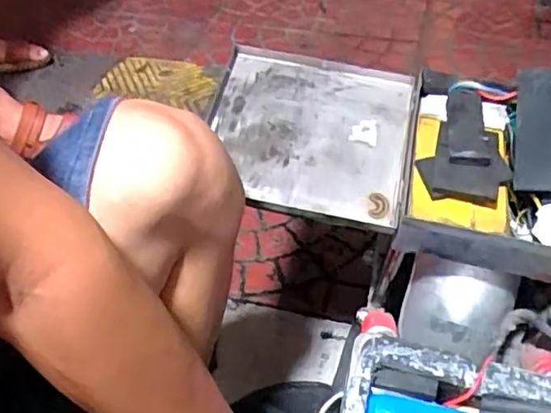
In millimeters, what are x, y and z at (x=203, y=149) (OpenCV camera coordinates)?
(-49, -39, 406)

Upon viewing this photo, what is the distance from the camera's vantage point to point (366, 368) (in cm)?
52.2

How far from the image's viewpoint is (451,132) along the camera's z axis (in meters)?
0.540

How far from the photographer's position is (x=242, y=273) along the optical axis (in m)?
0.904

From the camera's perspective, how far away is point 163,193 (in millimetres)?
383

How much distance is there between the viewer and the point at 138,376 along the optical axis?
0.346m

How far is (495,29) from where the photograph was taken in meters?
1.361

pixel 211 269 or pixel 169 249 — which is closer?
pixel 169 249

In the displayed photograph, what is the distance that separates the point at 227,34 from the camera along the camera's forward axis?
4.438ft

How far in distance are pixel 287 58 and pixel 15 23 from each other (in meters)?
1.423

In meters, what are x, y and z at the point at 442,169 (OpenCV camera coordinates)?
(0.148, -0.033, 0.527)

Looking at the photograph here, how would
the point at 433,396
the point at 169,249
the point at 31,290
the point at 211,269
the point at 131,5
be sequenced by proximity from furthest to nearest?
the point at 131,5 → the point at 433,396 → the point at 211,269 → the point at 169,249 → the point at 31,290

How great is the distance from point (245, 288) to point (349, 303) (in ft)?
0.510

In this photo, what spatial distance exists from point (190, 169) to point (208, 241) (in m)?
0.070

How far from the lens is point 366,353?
53.0 centimetres

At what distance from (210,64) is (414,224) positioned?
34.32 inches

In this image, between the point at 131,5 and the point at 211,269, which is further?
the point at 131,5

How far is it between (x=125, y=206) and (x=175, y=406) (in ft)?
0.422

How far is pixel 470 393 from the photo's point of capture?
0.524 m

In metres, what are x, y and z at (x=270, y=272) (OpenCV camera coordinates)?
(-0.007, 0.099, 0.898)

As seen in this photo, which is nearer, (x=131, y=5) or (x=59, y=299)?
(x=59, y=299)

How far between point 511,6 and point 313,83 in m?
0.937

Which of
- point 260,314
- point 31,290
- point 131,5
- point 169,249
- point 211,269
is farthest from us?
point 131,5
